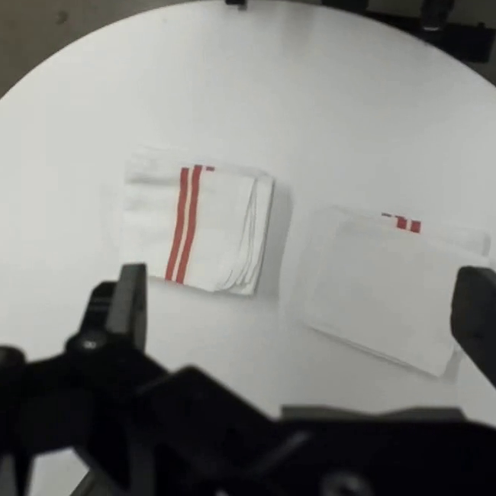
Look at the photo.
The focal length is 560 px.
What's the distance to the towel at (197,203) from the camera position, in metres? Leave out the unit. 0.672
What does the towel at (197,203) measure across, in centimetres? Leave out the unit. 18.2
